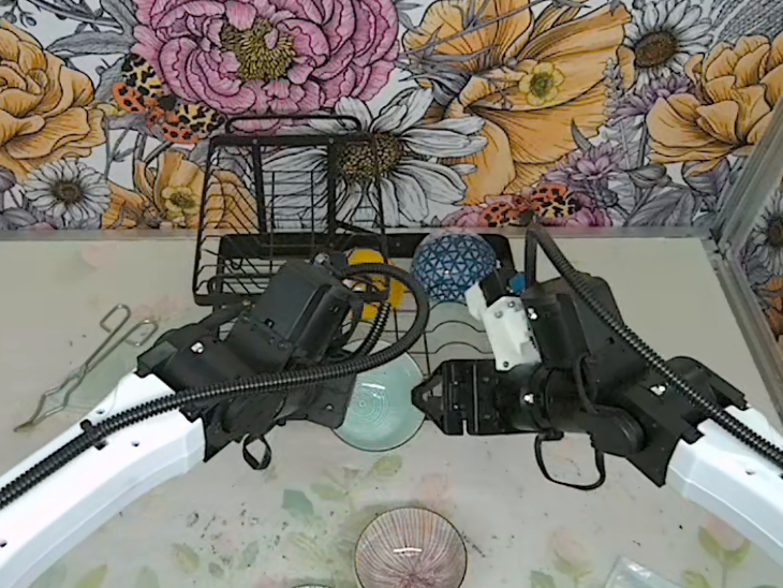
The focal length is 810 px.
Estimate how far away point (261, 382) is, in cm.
55.5
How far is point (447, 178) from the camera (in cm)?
120.8
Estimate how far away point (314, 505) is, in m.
0.959
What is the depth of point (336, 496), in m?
0.962
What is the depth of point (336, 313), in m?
0.605
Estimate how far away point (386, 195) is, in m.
1.233
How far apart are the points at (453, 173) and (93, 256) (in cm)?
55.2
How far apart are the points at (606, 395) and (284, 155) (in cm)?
69.4
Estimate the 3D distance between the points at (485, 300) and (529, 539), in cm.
34.3
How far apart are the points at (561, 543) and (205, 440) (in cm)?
56.3
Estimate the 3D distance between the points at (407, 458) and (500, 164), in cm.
46.7
